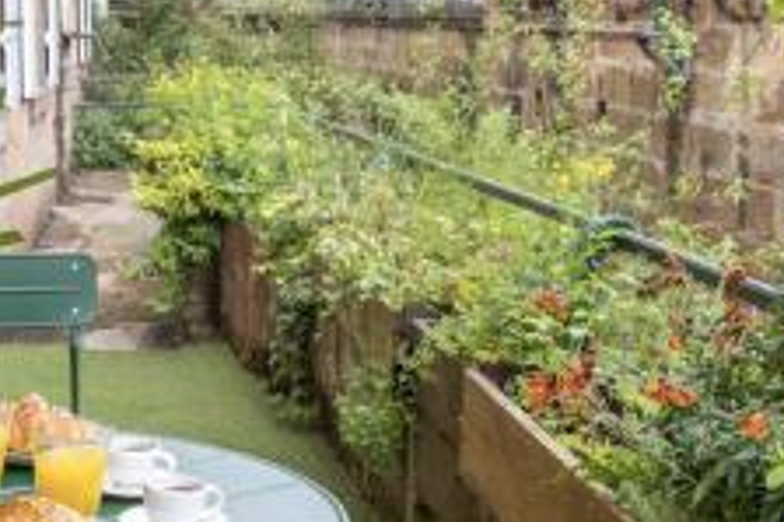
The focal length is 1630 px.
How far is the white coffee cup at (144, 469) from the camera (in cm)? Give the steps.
Opposite edges: (106, 468), (176, 468)
Physical span ~ 10.1 cm
Span in pixels = 176 - 106 = 70 px
Distance = focal length * physical span / span in pixels = 1630 * 10.1 / 70 = 235.2 cm
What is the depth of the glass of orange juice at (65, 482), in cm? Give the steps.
Opposite edges: (86, 438), (86, 517)
Physical span ~ 10.4 cm
Span in pixels = 517 - 438 = 79 px
Distance = focal length * physical span / span in pixels = 1630 * 10.4 / 79 = 214.6 cm
